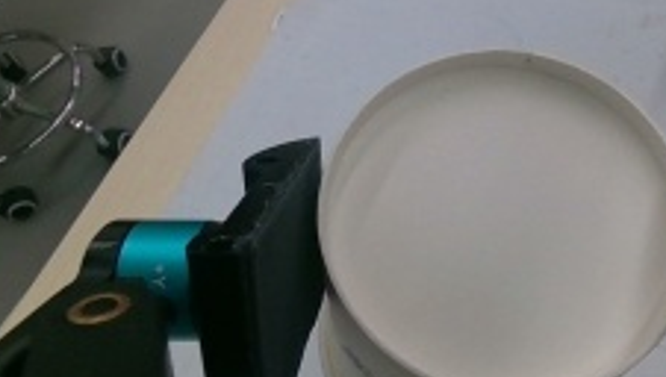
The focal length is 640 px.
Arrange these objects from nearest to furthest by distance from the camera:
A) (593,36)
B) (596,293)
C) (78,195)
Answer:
(596,293) → (593,36) → (78,195)

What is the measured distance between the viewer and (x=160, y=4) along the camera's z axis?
1.53 metres

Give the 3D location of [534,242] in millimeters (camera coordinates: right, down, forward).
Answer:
(28, 8, 85)

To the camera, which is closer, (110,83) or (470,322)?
(470,322)

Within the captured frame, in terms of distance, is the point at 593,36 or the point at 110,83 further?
the point at 110,83

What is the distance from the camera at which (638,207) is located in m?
0.09

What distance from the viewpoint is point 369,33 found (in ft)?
1.74

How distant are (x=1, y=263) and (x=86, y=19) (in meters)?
0.58

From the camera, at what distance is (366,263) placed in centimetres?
8.7

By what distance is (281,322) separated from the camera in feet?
0.27

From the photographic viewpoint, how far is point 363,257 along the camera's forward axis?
0.09 m

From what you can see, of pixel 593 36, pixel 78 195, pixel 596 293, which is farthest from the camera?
pixel 78 195

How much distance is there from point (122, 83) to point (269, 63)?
3.244ft

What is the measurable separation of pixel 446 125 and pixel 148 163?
1.534 feet

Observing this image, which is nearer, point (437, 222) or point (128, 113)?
point (437, 222)

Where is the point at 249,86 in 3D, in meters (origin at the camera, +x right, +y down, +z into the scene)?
(-0.065, -0.082, 0.530)

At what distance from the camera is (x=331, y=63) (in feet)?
1.72

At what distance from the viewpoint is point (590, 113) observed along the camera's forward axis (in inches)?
3.57

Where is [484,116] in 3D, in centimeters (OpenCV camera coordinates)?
(2.2, -1.1, 9.2)

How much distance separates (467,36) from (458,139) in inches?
17.32

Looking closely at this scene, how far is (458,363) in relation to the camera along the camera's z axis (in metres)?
0.08

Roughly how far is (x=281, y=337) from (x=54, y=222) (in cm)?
136.9

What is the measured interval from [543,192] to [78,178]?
4.589 ft
